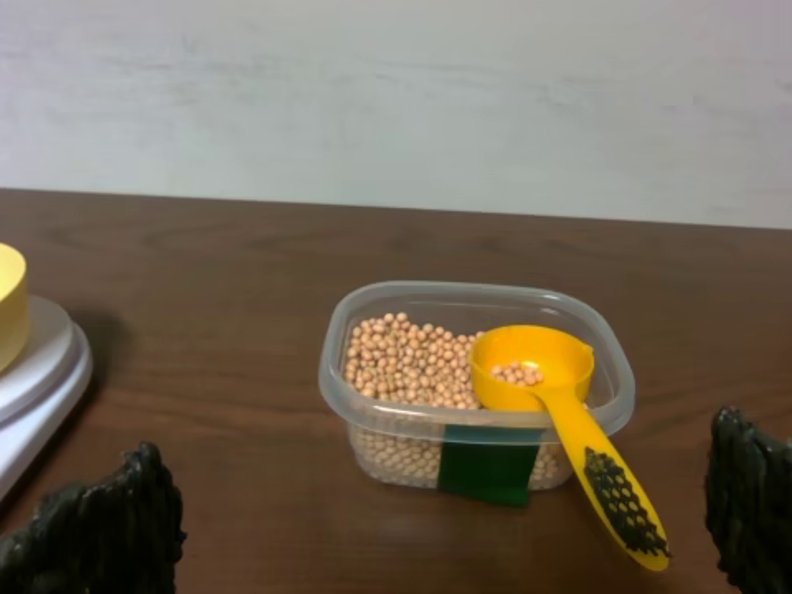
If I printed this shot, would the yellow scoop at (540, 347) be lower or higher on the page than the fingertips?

higher

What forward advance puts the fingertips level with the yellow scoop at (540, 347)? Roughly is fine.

approximately 20cm

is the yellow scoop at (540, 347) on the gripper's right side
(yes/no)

yes

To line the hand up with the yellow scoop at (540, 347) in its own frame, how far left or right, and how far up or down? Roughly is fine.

right: 7cm, down: 8cm

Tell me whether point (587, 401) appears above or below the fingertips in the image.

above

